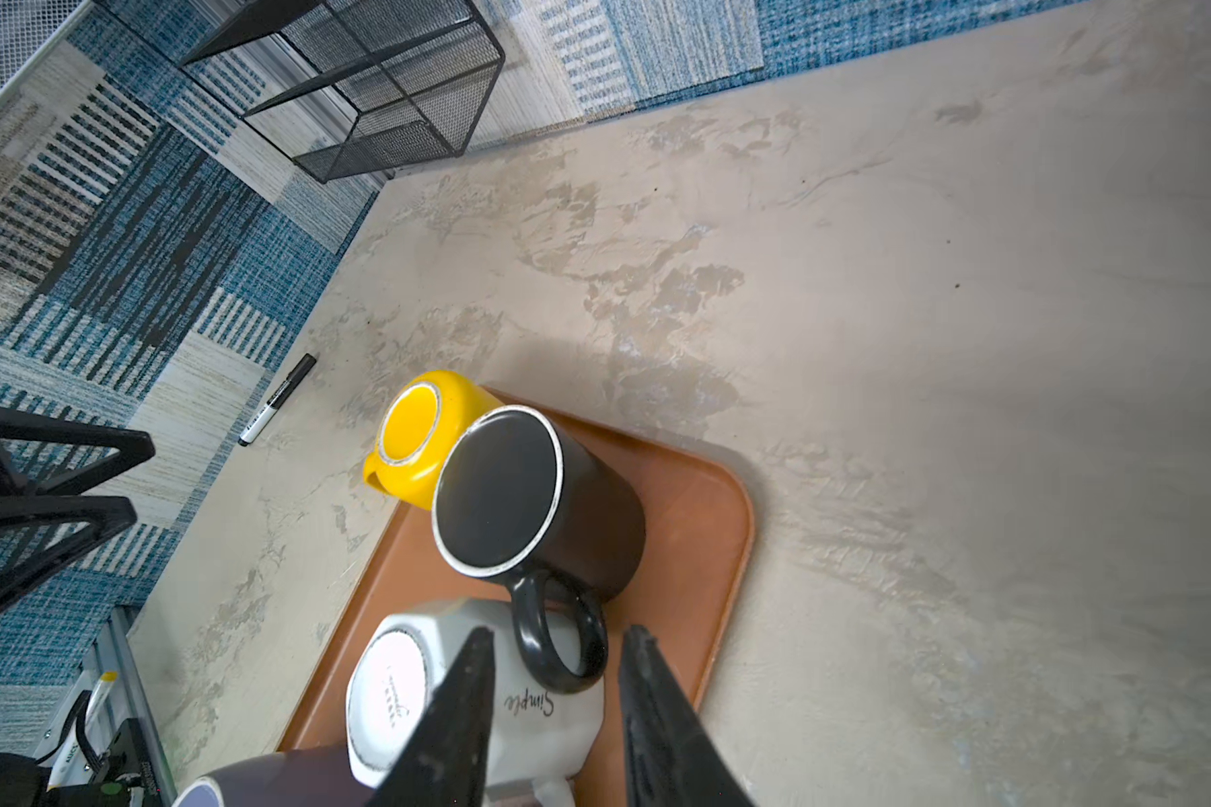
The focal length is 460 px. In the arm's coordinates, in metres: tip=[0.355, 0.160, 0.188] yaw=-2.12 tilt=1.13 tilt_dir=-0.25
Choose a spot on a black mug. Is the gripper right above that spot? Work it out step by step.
Black mug: pixel (535, 514)
Spot straight below the gripper: (741, 688)
Gap right in the image ≈ -0.053 m
Gap up in the image ≈ 0.060 m
Image right, in the arm's axes = (cos(yaw), sin(yaw)) = (cos(-2.12), sin(-2.12)) = (-0.522, -0.853)
Image up, in the arm's axes = (-sin(yaw), cos(yaw)) = (0.853, -0.522)
Move = gap right × image right + gap up × image up = -0.053 × (-0.522, -0.853) + 0.060 × (0.853, -0.522) = (0.079, 0.014) m
Target = tip + move = (0.355, 0.160) + (0.079, 0.014) = (0.434, 0.174) m
Length of the move = √(0.079² + 0.014²) = 0.080 m
Lined up (within 0.02 m)? 0.080 ≥ 0.02, so no
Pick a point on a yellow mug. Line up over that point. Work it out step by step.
Yellow mug: pixel (441, 401)
Spot straight below the gripper: (741, 688)
Gap right in the image ≈ -0.117 m
Gap up in the image ≈ 0.134 m
Image right, in the arm's axes = (cos(yaw), sin(yaw)) = (cos(-2.12), sin(-2.12)) = (-0.522, -0.853)
Image up, in the arm's axes = (-sin(yaw), cos(yaw)) = (0.853, -0.522)
Move = gap right × image right + gap up × image up = -0.117 × (-0.522, -0.853) + 0.134 × (0.853, -0.522) = (0.175, 0.030) m
Target = tip + move = (0.355, 0.160) + (0.175, 0.030) = (0.530, 0.190) m
Length of the move = √(0.175² + 0.030²) = 0.178 m
Lined up before moving (within 0.02 m)? 0.178 ≥ 0.02, so no
